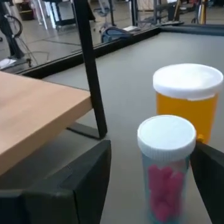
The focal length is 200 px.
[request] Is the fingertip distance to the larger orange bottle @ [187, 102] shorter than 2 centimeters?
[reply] no
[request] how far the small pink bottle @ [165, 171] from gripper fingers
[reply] 2.1 centimeters
